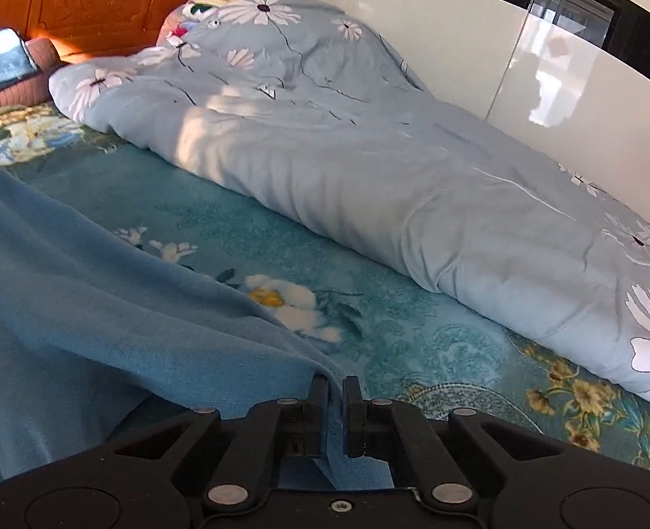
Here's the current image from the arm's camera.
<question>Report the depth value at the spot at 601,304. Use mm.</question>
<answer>308 millimeters</answer>
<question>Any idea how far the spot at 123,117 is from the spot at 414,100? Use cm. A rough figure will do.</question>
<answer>82 centimeters</answer>
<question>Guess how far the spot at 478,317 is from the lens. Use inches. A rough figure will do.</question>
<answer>13 inches</answer>
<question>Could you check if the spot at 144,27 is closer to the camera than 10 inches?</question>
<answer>No</answer>
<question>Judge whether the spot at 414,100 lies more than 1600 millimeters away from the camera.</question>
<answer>No</answer>
